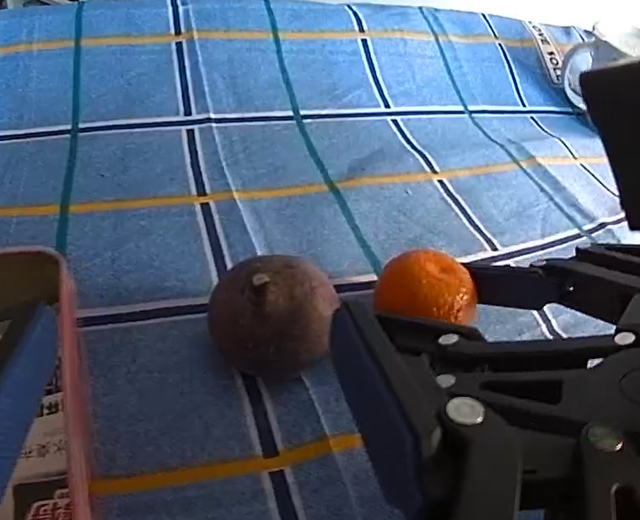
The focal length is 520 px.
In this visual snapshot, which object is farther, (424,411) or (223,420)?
(223,420)

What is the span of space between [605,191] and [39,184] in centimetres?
40.3

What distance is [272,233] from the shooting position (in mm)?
269

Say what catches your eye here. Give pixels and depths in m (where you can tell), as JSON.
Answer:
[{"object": "pink tin", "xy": [72, 445]}, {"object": "dark purplish fruit", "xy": [272, 316], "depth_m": 0.181}]

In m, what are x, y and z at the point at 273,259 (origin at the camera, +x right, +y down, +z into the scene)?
(-0.018, 0.000, 0.196)

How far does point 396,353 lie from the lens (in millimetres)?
98

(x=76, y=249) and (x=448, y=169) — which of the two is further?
(x=448, y=169)

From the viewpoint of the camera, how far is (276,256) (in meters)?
0.197

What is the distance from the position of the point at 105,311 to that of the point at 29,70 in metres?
0.213

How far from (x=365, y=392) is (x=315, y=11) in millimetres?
383

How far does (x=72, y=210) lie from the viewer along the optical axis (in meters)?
0.254

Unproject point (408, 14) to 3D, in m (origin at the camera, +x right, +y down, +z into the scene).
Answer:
(0.091, -0.219, 0.434)

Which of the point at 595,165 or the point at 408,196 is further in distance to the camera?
the point at 595,165

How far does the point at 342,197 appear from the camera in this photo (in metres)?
0.304

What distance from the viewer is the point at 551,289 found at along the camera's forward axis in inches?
8.23

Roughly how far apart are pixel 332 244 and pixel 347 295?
0.035 m

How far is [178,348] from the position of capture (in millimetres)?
206

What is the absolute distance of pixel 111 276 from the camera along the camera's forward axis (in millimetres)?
225
